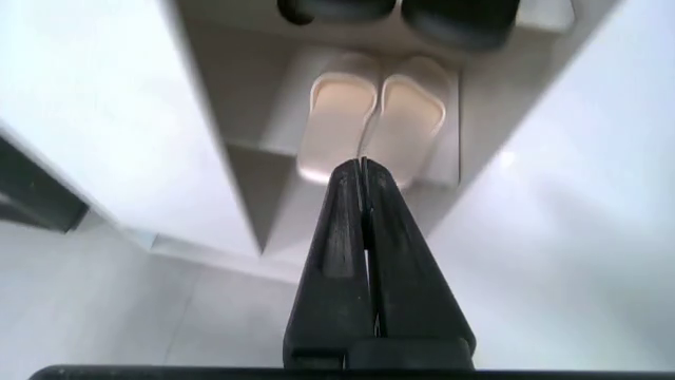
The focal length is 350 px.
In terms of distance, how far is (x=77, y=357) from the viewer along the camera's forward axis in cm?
64.1

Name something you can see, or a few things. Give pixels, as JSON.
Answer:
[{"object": "cream slippers", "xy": [401, 129]}]

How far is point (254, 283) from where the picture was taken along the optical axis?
2.318ft

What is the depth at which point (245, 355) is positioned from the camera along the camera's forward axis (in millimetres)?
648
